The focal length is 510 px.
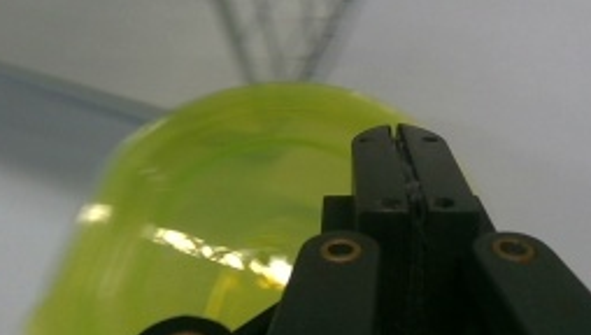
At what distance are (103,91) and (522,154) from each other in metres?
0.18

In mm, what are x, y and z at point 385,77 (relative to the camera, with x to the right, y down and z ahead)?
(42, -41, 229)

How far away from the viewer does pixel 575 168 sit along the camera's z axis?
19.3 centimetres

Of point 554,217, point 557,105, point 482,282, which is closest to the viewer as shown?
point 482,282

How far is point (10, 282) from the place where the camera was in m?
0.21

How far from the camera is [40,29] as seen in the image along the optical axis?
256mm

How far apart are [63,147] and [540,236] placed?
0.20 m

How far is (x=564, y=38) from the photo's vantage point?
0.23 m

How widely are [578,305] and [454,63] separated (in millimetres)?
186

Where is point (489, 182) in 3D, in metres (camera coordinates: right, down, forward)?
(0.078, 0.006, 0.197)

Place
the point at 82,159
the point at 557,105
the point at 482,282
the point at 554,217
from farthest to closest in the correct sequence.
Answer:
the point at 82,159 → the point at 557,105 → the point at 554,217 → the point at 482,282

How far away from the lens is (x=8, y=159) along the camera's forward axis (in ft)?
0.78

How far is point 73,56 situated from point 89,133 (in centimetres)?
3.7

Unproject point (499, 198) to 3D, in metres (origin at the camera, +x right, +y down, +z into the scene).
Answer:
(0.080, 0.012, 0.193)

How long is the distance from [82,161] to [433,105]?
15.6 centimetres

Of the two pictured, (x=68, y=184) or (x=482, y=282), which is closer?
(x=482, y=282)

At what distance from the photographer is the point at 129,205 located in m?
0.17

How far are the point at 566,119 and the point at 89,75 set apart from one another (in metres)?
0.21

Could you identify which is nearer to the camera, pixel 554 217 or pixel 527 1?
pixel 554 217

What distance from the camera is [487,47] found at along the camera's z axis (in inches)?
9.01

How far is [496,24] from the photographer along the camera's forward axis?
235 millimetres

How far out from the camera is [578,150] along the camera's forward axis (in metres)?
0.20

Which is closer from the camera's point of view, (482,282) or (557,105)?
(482,282)
